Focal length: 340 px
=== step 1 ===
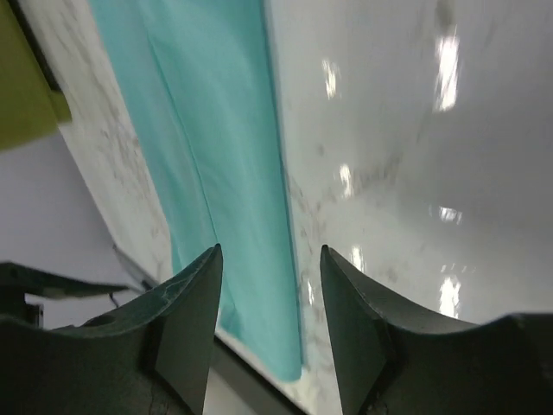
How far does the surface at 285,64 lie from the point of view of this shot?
176 millimeters
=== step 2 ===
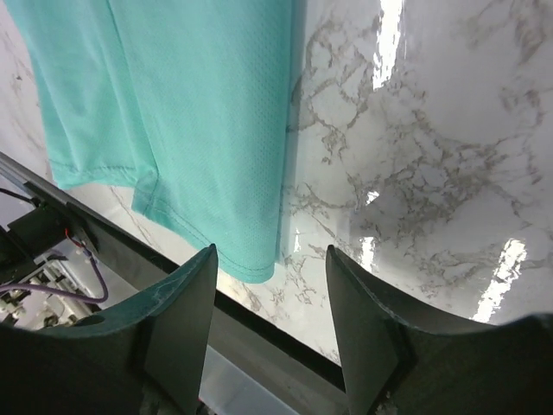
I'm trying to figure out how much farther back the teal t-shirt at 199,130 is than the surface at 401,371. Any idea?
97 millimeters
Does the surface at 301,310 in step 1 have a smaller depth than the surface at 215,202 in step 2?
nope
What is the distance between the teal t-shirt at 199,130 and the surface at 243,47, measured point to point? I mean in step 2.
55 millimeters
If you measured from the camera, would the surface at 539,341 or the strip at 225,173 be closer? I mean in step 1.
the surface at 539,341
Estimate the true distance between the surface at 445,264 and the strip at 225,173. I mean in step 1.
165 millimeters
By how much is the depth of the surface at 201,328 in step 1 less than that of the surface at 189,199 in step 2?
91 millimeters
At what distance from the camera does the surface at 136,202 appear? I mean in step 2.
222 millimeters
